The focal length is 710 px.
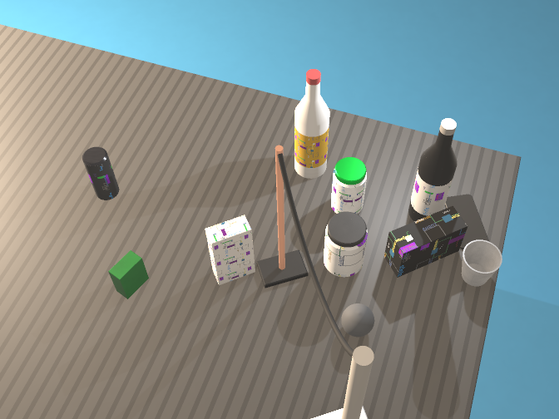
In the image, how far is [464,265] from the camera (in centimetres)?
145.2

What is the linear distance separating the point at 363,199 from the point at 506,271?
37.79 inches

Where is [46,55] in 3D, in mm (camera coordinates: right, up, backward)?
(-615, 408, -1907)

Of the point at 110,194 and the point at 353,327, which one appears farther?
the point at 110,194

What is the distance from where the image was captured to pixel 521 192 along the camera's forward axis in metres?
2.494

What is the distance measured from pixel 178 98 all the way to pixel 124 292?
0.571m

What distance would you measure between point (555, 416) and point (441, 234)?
3.064 feet

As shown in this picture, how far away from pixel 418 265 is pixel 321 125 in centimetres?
36.5

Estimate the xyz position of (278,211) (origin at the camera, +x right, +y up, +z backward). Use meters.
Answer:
(-0.002, -0.004, -1.331)

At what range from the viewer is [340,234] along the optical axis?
1.415m

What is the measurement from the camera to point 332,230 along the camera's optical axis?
55.89 inches

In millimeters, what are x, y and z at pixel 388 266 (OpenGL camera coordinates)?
(235, -123, -1524)

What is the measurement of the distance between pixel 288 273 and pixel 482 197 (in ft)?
1.629

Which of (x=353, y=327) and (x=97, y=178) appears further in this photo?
(x=97, y=178)

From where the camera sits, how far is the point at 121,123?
5.798 feet

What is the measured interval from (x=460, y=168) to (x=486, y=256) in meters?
0.270

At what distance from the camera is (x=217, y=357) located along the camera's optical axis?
1.414 metres

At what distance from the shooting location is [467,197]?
63.56 inches

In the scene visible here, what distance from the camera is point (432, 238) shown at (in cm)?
144.5

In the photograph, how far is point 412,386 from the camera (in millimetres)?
1370
